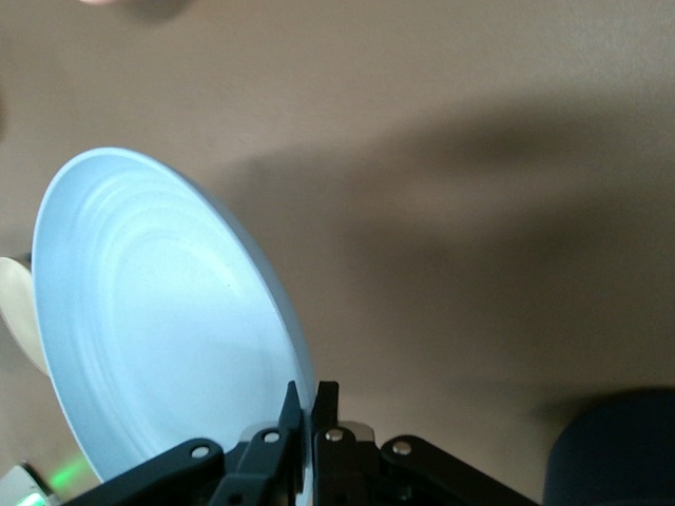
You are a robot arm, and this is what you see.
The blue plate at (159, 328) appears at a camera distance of 215 mm.
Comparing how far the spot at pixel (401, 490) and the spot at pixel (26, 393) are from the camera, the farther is the spot at pixel (26, 393).
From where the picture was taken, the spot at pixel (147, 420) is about 234 mm away.
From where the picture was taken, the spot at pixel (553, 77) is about 206 mm away.
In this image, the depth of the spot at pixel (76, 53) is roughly 394 mm.
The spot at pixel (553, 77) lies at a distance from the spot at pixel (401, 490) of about 205 mm.
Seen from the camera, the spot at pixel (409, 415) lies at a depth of 329 mm.
